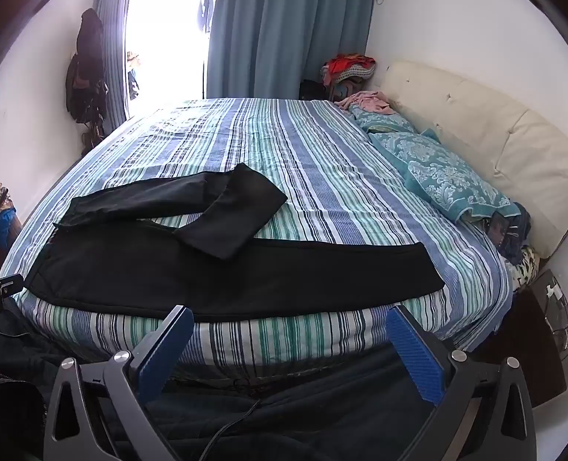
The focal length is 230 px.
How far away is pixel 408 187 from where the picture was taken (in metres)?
0.687

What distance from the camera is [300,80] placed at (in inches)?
79.91

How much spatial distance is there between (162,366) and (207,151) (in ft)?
2.640

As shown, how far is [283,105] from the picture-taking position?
142.7cm

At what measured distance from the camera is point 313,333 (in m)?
0.315

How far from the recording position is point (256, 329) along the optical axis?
0.997ft

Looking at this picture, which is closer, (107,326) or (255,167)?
(107,326)

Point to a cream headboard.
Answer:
[488,134]

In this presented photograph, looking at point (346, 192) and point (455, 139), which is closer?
point (346, 192)

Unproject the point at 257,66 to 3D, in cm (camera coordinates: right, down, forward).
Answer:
(-28.9, -174.7, 194.9)

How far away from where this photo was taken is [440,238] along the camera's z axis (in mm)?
502

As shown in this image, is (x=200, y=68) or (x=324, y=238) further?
(x=200, y=68)

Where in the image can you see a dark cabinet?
[544,337]

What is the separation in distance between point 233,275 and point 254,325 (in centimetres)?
9.4

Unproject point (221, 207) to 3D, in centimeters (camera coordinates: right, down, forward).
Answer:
(-13.8, -5.1, 49.1)

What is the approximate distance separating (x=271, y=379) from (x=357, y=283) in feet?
0.746

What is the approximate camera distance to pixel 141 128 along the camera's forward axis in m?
0.971

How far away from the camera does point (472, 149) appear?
710 mm

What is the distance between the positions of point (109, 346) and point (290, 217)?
0.449 m
